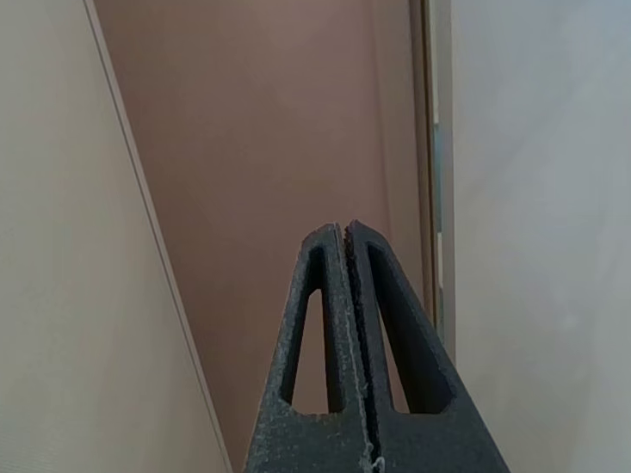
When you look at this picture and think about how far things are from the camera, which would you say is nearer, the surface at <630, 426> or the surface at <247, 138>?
The nearer one is the surface at <247, 138>.
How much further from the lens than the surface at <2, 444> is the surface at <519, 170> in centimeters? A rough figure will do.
Looks like 31 centimetres.
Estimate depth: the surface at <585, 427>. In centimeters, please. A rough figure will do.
About 72 centimetres.
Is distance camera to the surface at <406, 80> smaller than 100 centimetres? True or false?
True
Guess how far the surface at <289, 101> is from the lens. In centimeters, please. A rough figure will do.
I'd estimate 58 centimetres.
